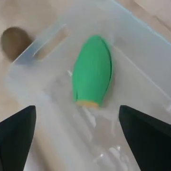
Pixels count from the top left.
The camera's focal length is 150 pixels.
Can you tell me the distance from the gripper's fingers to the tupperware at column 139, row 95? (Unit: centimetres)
11.3 centimetres in a straight line.

